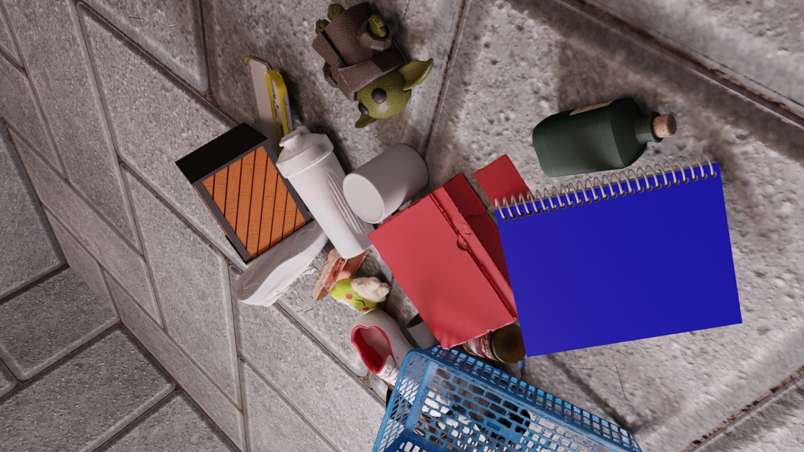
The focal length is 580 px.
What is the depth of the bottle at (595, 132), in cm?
57.2
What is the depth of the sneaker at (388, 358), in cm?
105.1
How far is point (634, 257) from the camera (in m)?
0.563
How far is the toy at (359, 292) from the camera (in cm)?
106.6
